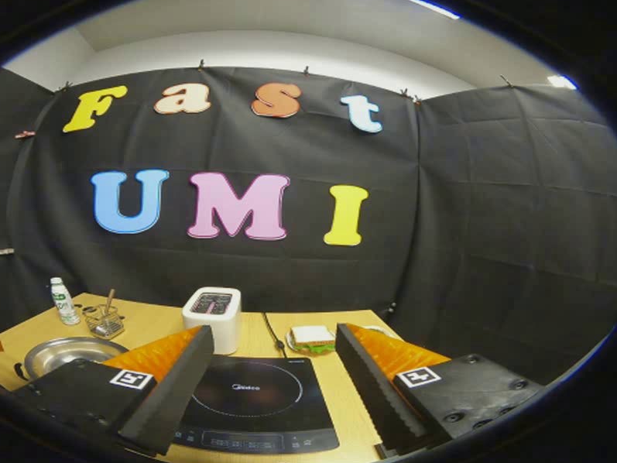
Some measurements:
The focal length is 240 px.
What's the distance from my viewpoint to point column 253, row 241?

about 31.9 inches

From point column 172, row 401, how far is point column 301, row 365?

about 19.0 inches

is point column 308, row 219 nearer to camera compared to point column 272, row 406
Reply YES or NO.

NO

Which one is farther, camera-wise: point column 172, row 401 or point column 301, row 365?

point column 301, row 365

